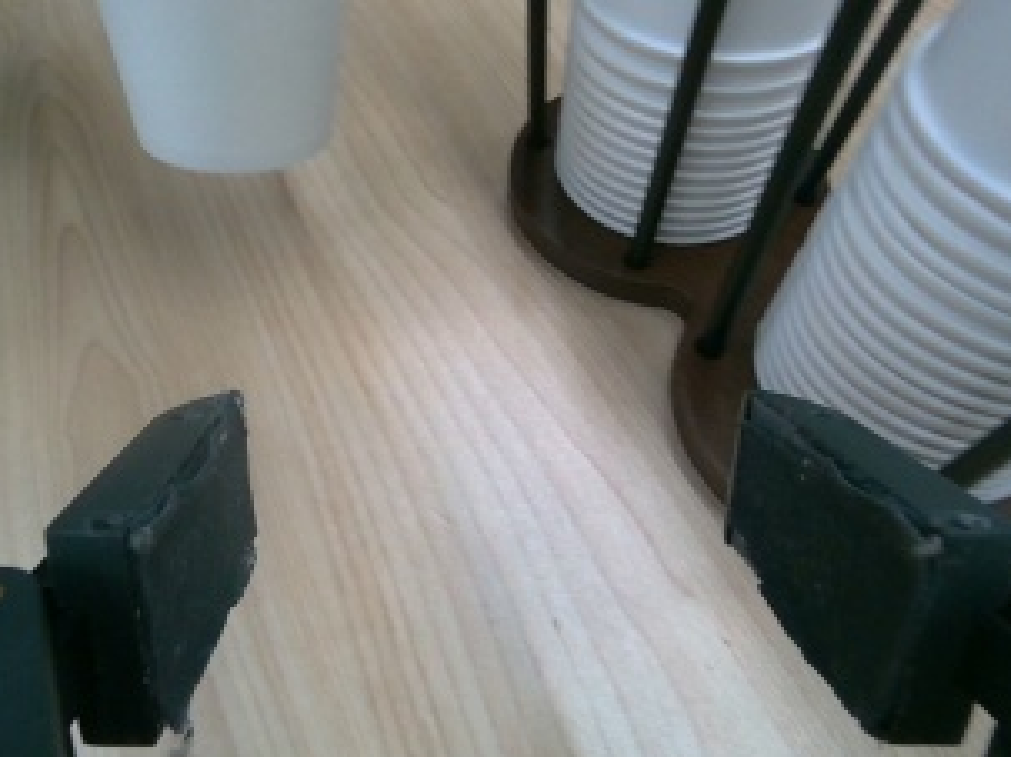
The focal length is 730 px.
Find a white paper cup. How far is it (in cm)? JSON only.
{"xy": [228, 61], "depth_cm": 17.7}
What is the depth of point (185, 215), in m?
0.266
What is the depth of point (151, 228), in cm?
26.3
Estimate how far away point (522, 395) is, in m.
0.216
